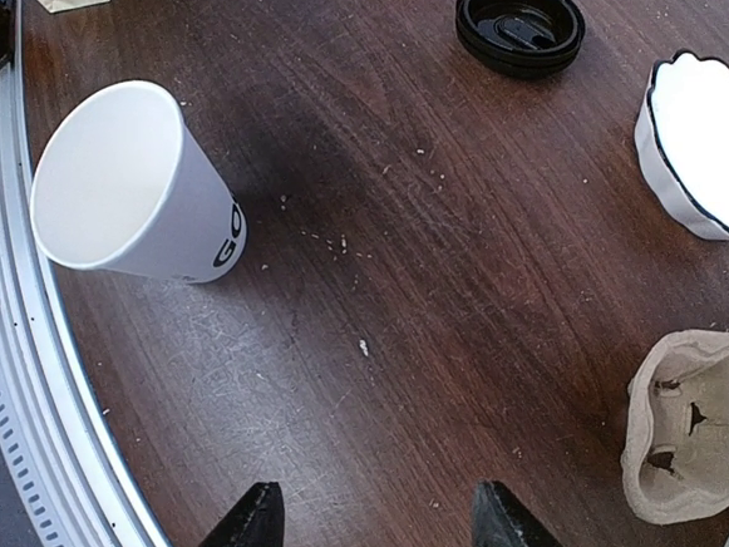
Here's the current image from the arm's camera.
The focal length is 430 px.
Looking at this photo, what's the depth of the pulp cup carrier located at (697, 427)? ~199 millimeters.
I'd like the distance from the camera to the surface at (718, 474). ~171 millimeters.
How far off is the pulp cup carrier located at (697, 427) from the surface at (191, 383)? ~321 millimeters.
Is the surface at (606, 246) nearer than 390 millimeters to the camera or not? Yes.
